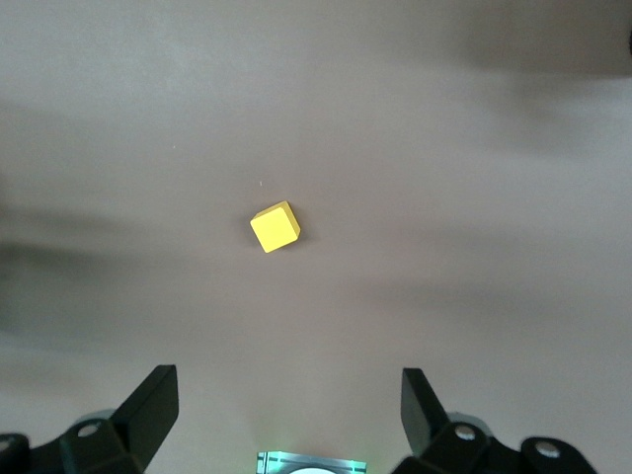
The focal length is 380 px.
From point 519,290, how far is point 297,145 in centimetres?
39.6

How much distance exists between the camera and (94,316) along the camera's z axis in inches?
24.28

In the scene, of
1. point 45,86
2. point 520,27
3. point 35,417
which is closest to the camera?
point 520,27

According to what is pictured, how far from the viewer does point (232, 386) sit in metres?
0.641

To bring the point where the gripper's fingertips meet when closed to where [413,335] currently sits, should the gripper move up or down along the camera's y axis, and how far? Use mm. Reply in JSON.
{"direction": "down", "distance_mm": 93}

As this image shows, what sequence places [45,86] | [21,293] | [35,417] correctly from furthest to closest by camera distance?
[35,417] > [21,293] > [45,86]

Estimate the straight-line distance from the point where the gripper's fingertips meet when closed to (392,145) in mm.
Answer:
425

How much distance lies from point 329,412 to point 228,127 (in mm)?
486

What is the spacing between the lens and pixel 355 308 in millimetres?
594

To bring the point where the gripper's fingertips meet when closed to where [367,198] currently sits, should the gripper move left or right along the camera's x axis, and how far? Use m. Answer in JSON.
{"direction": "right", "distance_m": 0.081}

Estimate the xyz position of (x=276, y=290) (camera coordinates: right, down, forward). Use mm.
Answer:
(-64, 81, 592)

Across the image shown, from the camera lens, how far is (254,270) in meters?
0.584

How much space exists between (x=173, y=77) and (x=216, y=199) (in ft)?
0.573

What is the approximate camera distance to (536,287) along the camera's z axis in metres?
0.574

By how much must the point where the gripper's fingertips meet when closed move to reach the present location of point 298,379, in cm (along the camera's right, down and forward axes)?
(-2.2, 17.4, 46.9)

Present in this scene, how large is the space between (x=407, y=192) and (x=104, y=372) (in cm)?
58.2

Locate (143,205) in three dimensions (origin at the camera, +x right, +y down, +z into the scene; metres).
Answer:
(-0.259, -0.048, 0.564)

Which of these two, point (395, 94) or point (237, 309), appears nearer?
point (395, 94)

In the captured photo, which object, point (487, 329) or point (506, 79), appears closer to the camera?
point (506, 79)

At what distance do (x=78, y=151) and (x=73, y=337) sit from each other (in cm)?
30.7

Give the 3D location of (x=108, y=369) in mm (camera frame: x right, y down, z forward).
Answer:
(-357, 223, 643)

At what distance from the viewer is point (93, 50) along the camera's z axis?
0.510 m

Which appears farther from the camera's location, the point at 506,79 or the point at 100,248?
the point at 100,248

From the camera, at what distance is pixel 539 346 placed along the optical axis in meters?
0.599

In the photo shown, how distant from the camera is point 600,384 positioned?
611mm

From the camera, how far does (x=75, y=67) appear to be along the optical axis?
51.6 centimetres

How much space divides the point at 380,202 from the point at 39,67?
505 mm
